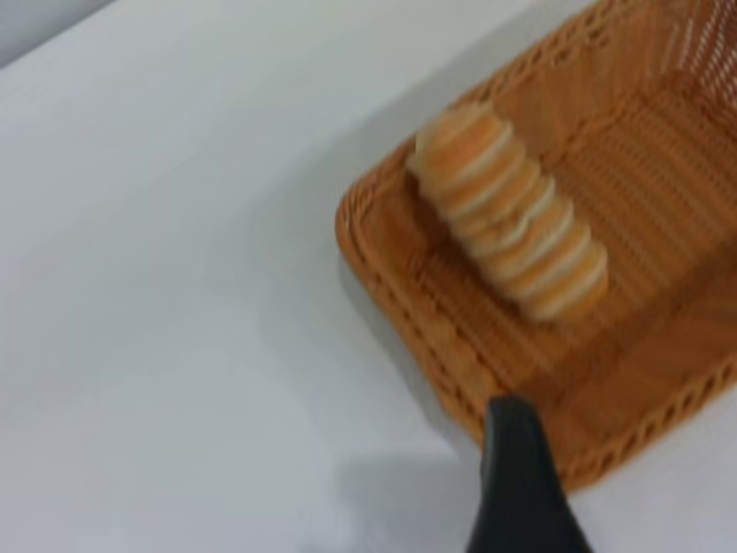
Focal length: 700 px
what depth is the bread seen at (x=513, y=232) at
Report lengths in inches.
Maybe 14.2 inches.
The basket seen at (x=392, y=289) is how far from the bread seen at (x=513, y=232) in inches?
Looks like 2.7 inches.
From where this photo was taken, how far away is the basket seen at (x=392, y=289) in inches?
Approximately 14.5 inches.
how far away is the spot at pixel (x=287, y=143) from the spot at pixel (x=76, y=486)
Report lengths in inches.
9.5 inches
how far away is the spot at pixel (x=76, y=486) from the camera in this shot
Report lengths in inches.
Estimated at 15.5 inches.
Depth of the spot at pixel (x=287, y=143) from the viewer in inches?
Depth: 18.4 inches.
How far is the spot at pixel (x=5, y=361) from where the picture was taken in inches?
Around 16.5 inches.
Which is at less depth: the spot at pixel (x=31, y=396) or the spot at pixel (x=86, y=108)?
Looks like the spot at pixel (x=31, y=396).
